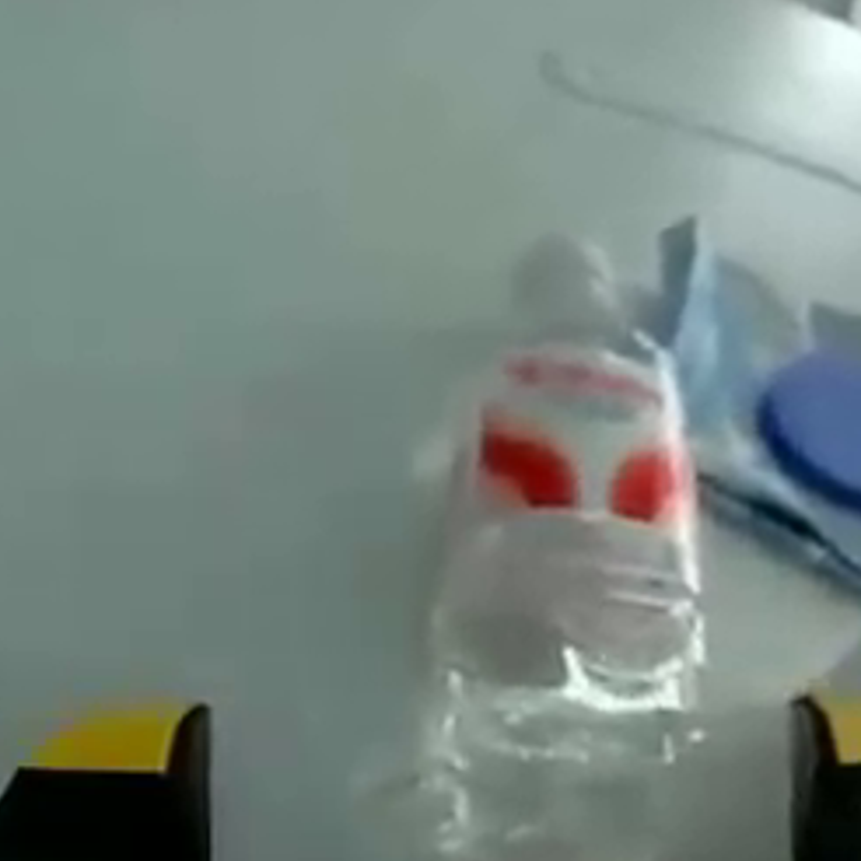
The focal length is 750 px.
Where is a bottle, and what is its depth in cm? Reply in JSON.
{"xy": [568, 628], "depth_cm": 12.7}
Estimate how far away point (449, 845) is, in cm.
13.9
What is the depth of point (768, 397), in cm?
24.8
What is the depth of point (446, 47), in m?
0.398
